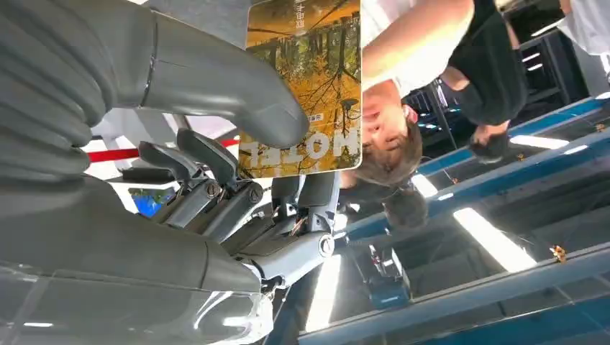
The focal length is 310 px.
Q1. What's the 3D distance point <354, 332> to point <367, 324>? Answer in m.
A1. 0.13

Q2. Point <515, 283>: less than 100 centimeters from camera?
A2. No.

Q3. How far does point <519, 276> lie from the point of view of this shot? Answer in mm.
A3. 2131

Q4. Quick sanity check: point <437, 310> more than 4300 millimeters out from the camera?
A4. No.

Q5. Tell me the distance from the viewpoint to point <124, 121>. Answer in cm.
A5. 131

